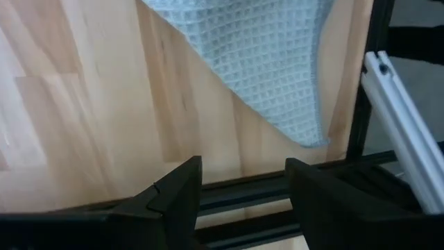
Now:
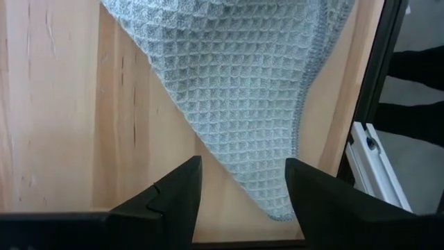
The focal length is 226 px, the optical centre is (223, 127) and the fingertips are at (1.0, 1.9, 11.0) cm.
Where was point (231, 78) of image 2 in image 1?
[253, 38]
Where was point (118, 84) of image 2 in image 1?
[163, 63]
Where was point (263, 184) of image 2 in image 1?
[292, 121]
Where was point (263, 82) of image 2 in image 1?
[281, 35]
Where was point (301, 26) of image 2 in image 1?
out of view
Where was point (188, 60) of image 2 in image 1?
[218, 32]
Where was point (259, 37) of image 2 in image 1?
out of view
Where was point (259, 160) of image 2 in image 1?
[286, 102]
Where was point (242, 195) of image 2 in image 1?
[276, 132]
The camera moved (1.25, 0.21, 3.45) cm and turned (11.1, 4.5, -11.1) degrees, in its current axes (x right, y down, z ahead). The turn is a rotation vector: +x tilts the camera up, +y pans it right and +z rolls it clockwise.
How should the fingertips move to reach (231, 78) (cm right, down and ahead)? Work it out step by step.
Same point in image 1: (253, 38)
Lens distortion: small
With the camera's turn undone = (253, 38) rotated by (-11.1, -4.5, 11.1) degrees = (246, 91)
Parallax in x = 246 − 231 = 15 px
Pixels from centre = 246 − 223 = 23 px
Depth = (focal length × move right − pixels from centre × move ahead) / parallax = (226 × 1.25 − 23 × 3.45) / 15 = (282.5 − 79.35) / 15 = 203.15 / 15 = 13.5 cm
Right of the camera = (x − centre x) × depth / focal length = (231 − 223) × 13.5 / 226 = 0.5 cm
Down from the camera = (y − centre y) × depth / focal length = (78 − 127) × 13.5 / 226 = -2.9 cm
From the fingertips = (right, down, depth) − fingertips = (0.5, -2.9, 13.5) − (1.0, 1.9, 11.0) = (-0.5, -4.8, 2.5) cm
Between the fingers? no
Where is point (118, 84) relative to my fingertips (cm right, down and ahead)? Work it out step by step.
Same point in image 1: (163, 63)
Lens distortion: small
With the camera's turn undone = (163, 63) rotated by (-11.1, -4.5, 11.1) degrees = (156, 96)
Parallax in x = 156 − 118 = 38 px
Pixels from centre = 156 − 223 = -67 px
Depth = (focal length × move right − pixels from centre × move ahead) / parallax = (226 × 1.25 − (-67) × 3.45) / 38 = (282.5 − (-231.15)) / 38 = 513.65 / 38 = 13.5 cm
Right of the camera = (x − centre x) × depth / focal length = (118 − 223) × 13.5 / 226 = -6.3 cm
Down from the camera = (y − centre y) × depth / focal length = (84 − 127) × 13.5 / 226 = -2.6 cm
From the fingertips = (right, down, depth) − fingertips = (-6.3, -2.6, 13.5) − (1.0, 1.9, 11.0) = (-7.3, -4.5, 2.5) cm
Between the fingers? no
